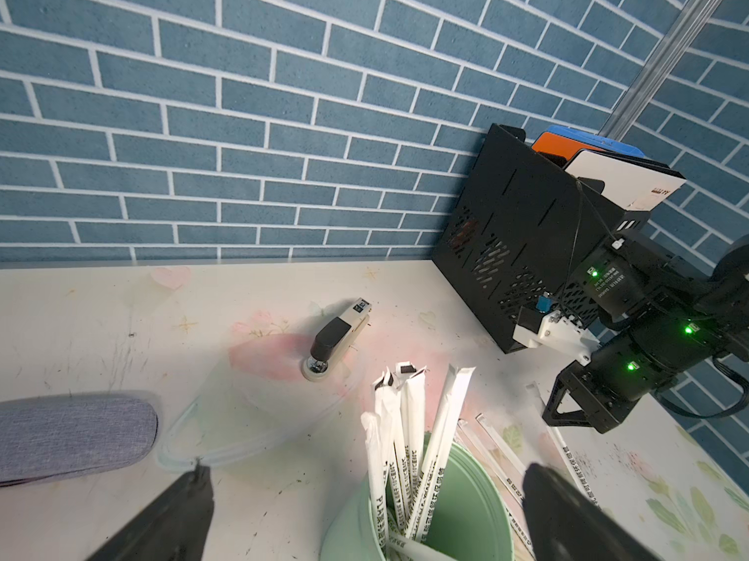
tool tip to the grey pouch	14 in
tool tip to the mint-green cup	8 in
